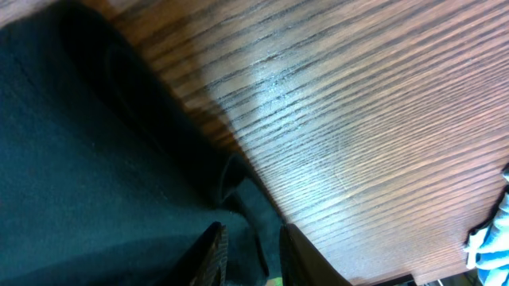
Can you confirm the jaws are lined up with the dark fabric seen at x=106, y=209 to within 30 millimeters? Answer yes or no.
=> No
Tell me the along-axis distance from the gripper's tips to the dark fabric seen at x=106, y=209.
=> 2.1 centimeters along the approach axis.
